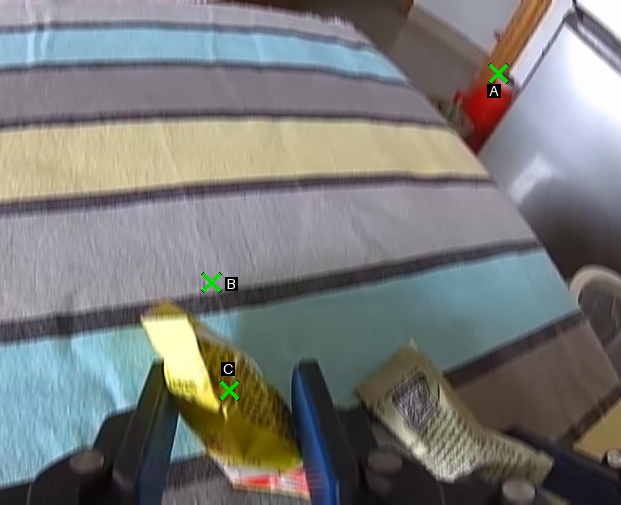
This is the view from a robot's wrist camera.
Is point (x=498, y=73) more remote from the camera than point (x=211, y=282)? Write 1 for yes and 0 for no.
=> 1
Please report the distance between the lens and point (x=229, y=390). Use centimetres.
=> ~9.9 cm
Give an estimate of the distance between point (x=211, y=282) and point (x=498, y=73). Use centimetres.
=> ~121.8 cm
